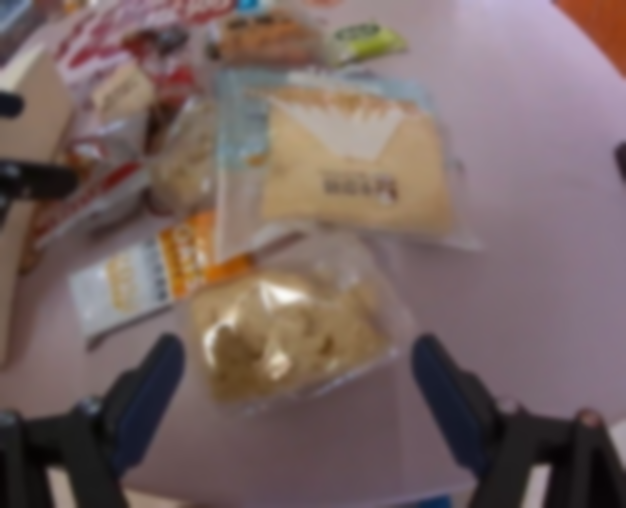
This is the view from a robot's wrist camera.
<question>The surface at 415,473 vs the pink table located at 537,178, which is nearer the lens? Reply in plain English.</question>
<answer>The surface at 415,473, by the look of it.</answer>
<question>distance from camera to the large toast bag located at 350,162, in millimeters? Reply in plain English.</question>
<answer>160mm, roughly.</answer>
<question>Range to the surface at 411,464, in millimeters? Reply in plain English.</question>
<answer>It's roughly 136mm from the lens.</answer>
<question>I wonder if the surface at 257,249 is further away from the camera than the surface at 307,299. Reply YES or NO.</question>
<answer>YES</answer>
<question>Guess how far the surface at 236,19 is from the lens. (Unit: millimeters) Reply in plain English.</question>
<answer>217mm, roughly.</answer>
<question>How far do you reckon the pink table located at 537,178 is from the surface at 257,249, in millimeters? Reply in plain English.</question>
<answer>The distance is about 199mm.</answer>
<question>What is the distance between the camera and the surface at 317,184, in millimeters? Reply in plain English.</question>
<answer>I'd say 153mm.</answer>
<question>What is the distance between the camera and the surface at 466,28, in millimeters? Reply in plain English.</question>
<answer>268mm from the camera.</answer>
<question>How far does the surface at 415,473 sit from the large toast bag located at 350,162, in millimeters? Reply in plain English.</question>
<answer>approx 163mm</answer>
